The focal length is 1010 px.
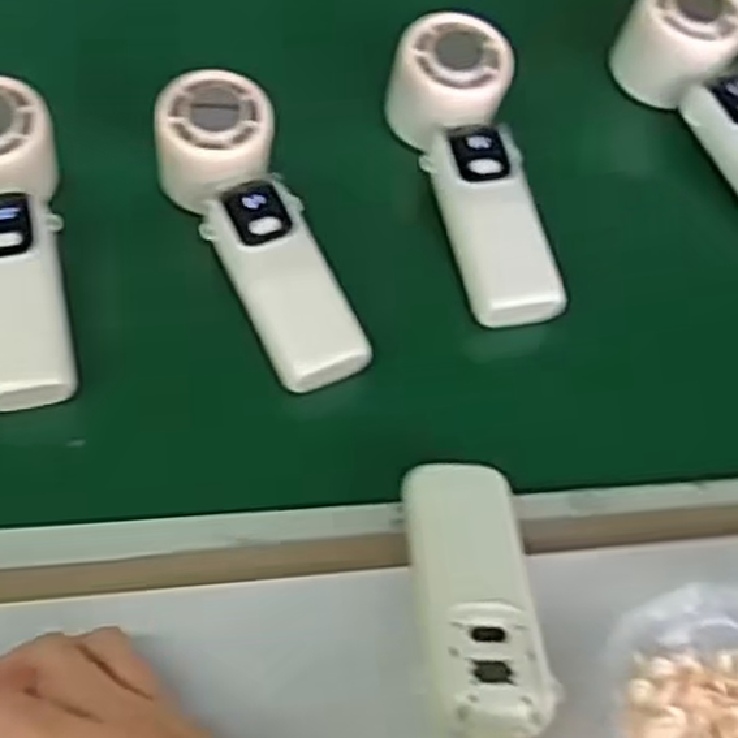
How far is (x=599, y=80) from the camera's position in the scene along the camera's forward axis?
0.618 meters

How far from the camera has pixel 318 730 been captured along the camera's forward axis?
39.3cm

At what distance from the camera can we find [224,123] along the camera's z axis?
48.2cm

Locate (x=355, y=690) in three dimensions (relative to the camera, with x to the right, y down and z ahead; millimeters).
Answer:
(-7, 124, 407)

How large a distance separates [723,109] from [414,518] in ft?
0.948

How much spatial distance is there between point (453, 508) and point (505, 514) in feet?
0.072

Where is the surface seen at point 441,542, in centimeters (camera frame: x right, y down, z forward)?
(2.6, 6.6, 40.6)

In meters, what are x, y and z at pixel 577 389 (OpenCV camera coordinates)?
(0.127, 0.011, 0.656)

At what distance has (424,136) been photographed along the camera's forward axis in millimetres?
526

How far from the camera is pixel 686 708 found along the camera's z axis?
401mm

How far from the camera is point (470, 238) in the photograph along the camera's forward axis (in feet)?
1.659

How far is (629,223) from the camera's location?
62.4cm

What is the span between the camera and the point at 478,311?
1.630 feet

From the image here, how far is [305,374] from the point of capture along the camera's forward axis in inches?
18.09
